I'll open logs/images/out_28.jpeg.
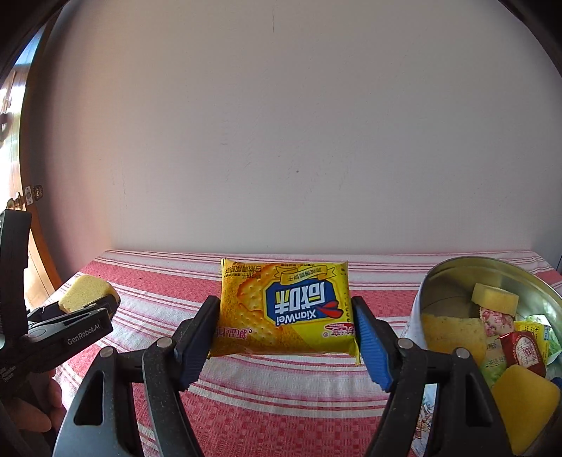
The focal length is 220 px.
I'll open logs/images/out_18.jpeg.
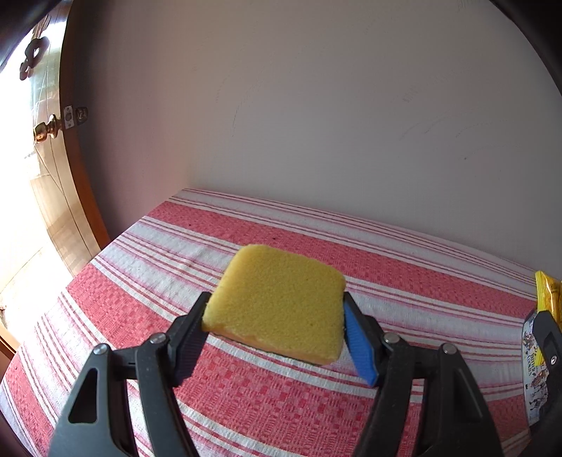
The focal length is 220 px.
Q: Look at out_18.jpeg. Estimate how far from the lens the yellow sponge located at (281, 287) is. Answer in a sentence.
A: It's 9.9 cm away.
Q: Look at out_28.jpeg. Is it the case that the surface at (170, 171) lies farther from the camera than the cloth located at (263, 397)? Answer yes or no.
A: yes
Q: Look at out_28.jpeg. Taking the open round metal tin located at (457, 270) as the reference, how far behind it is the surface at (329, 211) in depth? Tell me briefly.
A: Around 15.2 cm, I think.
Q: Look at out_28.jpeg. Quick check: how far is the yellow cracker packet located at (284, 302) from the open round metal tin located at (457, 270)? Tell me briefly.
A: Roughly 21.6 cm in a straight line.
